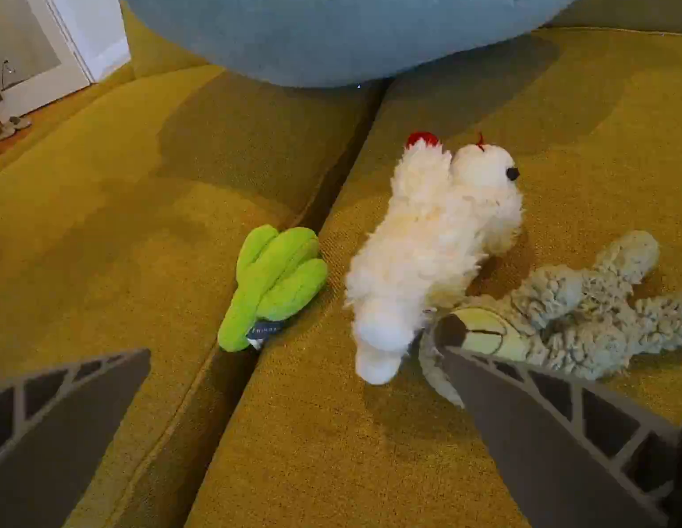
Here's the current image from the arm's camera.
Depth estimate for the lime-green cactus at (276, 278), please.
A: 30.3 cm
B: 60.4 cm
A

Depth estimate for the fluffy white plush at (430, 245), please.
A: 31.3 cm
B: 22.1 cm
B

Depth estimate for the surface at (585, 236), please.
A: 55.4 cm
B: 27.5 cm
B

